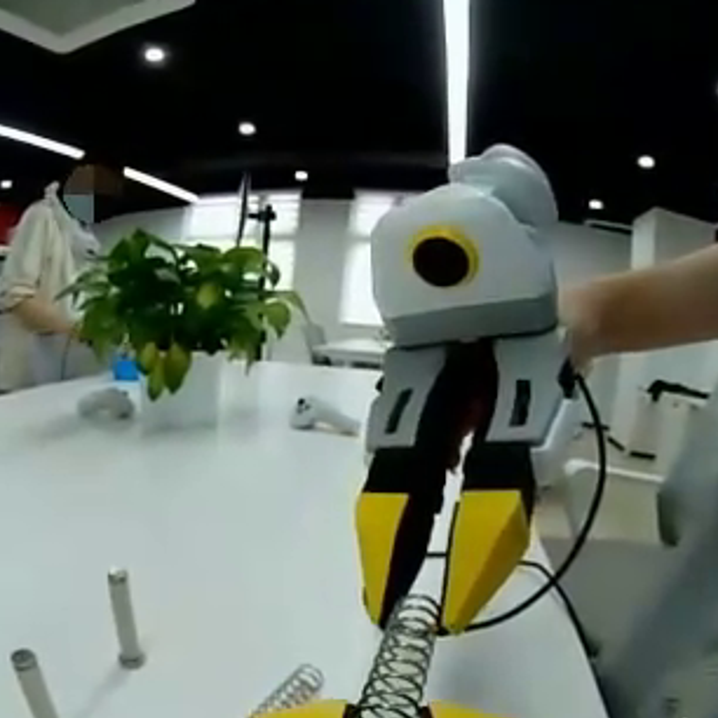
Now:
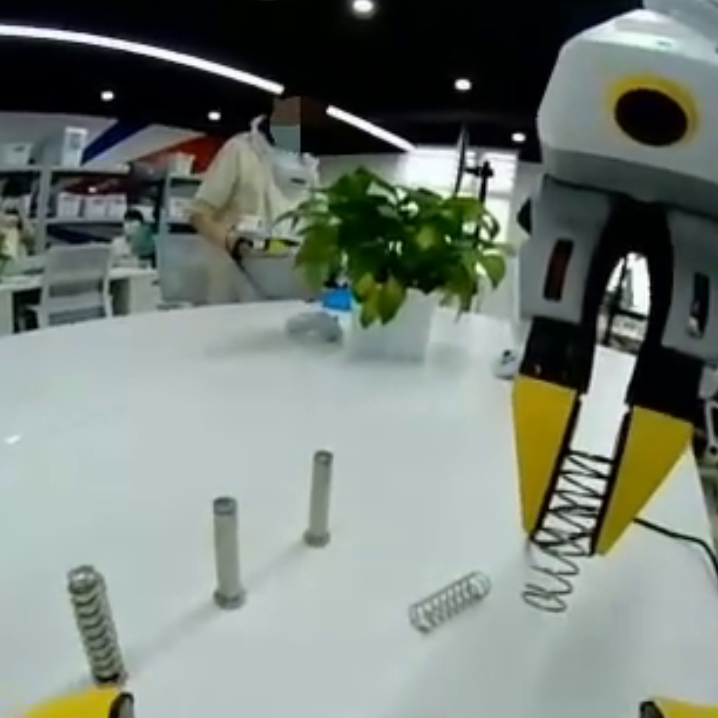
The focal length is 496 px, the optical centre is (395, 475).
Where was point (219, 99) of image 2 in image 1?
[11, 166]
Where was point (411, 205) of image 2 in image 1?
[190, 263]
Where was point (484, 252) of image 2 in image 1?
[267, 301]
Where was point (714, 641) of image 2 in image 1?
[577, 667]
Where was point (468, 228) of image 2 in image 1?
[250, 279]
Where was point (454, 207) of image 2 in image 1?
[234, 259]
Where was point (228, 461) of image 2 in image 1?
[36, 580]
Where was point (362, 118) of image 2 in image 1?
[152, 175]
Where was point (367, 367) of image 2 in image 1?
[162, 441]
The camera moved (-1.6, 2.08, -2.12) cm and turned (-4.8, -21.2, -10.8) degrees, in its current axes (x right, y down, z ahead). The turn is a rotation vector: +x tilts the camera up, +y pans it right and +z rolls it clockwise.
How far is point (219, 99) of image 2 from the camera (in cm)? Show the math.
Match in image 1: (11, 166)
Lens distortion: too large to triangulate
Depth by eye ≈ 428.5 cm
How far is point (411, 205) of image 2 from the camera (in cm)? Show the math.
Match in image 1: (190, 263)
Lens distortion: too large to triangulate
Depth by eye ≈ 71.9 cm
